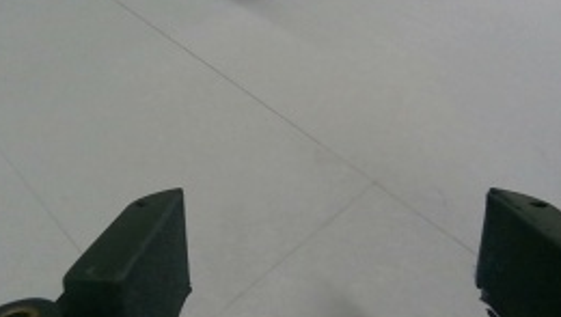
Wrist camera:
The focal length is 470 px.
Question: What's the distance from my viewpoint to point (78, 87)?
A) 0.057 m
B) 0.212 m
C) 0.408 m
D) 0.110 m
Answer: B) 0.212 m

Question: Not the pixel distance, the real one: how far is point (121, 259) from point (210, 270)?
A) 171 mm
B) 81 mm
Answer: B) 81 mm

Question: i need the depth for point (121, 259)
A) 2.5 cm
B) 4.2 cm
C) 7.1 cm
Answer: C) 7.1 cm

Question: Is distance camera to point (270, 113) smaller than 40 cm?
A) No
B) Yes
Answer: B) Yes

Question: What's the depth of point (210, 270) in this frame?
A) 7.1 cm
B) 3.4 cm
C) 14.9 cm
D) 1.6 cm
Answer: C) 14.9 cm

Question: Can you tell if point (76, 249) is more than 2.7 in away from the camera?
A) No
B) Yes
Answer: B) Yes

